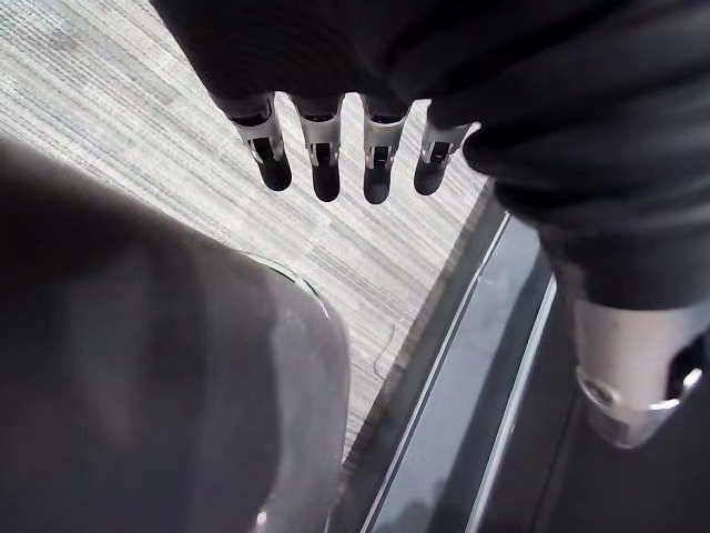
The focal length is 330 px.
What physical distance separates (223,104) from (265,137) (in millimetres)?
30

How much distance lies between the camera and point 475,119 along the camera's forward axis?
0.065 metres

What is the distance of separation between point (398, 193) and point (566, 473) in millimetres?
595

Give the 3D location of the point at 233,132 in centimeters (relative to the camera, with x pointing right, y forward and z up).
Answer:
(-21.1, 54.0, 23.2)

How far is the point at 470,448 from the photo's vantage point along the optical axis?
53.7 cm

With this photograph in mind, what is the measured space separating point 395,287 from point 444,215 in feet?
0.634

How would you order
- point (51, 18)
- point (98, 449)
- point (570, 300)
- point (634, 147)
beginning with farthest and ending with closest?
point (51, 18) → point (98, 449) → point (570, 300) → point (634, 147)

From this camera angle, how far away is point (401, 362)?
2.121 feet

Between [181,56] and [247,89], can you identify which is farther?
[181,56]

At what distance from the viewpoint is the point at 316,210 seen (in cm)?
59.5

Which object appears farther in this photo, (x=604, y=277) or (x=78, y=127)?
(x=78, y=127)

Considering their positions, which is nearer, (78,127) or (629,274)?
(629,274)

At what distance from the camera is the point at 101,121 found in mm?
467

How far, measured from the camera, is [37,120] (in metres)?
0.437

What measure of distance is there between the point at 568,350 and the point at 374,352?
37.1cm

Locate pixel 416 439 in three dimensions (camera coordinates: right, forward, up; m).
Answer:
(0.076, 0.500, -0.239)

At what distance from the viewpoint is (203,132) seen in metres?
0.522

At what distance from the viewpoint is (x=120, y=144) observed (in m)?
0.476

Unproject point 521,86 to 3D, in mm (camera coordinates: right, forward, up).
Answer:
(24, 51, 29)

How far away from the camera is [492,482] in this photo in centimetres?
54.8

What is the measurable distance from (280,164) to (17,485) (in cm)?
16.6

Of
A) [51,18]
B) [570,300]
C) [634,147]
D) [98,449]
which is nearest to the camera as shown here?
[634,147]

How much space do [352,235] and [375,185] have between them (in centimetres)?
45.7
